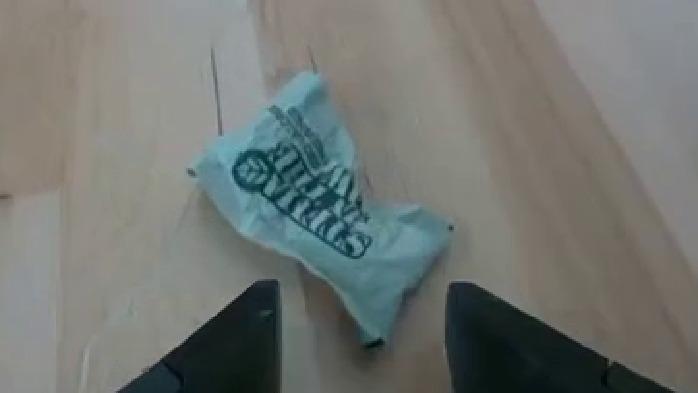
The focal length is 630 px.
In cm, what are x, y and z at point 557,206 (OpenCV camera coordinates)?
(4.3, 0.2, 13.3)

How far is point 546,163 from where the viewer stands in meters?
0.14

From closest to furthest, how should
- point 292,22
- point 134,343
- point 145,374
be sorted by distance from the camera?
point 145,374 → point 134,343 → point 292,22

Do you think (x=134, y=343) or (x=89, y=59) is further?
(x=89, y=59)

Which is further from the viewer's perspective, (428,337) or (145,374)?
(428,337)

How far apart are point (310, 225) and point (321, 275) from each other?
0.033ft

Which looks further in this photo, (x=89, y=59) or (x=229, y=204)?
(x=89, y=59)

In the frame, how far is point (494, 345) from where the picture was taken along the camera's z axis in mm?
85

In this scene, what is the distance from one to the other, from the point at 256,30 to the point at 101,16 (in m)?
0.04

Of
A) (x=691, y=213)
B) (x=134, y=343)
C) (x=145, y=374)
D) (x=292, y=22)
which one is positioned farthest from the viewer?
(x=292, y=22)

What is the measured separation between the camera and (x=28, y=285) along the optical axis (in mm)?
115

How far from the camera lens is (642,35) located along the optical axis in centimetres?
16.1

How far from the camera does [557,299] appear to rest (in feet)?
0.40

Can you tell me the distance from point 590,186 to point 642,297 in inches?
1.00

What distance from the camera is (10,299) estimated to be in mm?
114

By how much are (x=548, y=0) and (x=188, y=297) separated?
11.8cm

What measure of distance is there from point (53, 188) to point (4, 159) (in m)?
0.01

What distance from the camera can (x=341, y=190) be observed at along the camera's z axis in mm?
123

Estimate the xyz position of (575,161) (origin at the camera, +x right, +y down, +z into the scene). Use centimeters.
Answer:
(4.9, -0.8, 13.9)

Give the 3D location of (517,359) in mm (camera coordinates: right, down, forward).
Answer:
(21, 20, 79)

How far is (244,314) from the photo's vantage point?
0.09 m

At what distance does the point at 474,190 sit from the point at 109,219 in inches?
2.98

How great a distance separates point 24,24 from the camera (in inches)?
5.89
